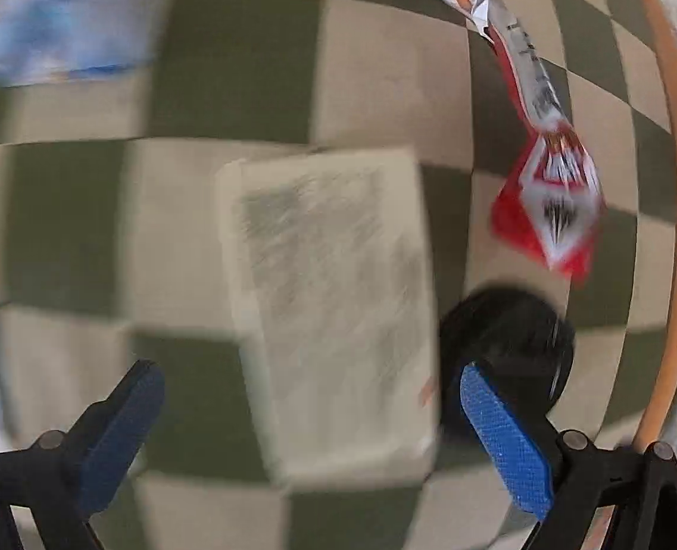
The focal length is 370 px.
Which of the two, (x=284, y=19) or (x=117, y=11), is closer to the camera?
(x=117, y=11)

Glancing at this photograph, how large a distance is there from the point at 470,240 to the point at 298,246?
10.8 centimetres

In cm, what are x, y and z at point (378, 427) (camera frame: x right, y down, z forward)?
(2.3, 8.5, 19.0)

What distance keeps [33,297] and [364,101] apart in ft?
0.780

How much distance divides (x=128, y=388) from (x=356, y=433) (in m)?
0.133

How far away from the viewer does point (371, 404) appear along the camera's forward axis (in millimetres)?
187

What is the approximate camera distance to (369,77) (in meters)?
0.193

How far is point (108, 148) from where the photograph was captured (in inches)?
6.68

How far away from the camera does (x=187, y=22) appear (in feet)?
0.557

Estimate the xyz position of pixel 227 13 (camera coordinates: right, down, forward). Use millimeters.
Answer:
(-65, -160, 174)

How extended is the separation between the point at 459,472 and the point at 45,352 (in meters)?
0.291

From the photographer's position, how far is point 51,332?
0.562ft

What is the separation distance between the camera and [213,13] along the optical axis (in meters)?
0.172

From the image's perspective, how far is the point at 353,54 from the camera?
19.0 centimetres

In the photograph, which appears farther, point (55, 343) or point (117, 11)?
point (55, 343)

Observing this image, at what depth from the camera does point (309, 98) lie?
0.188 metres

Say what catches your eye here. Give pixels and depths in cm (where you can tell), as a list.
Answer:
- green-and-cream checkered table (243, 54): 17.9 cm
- red-and-white wrapper (539, 149)
- blue-and-white packet (69, 19)
- flat cream box (331, 304): 17.7 cm
- black round lid (507, 346): 20.5 cm
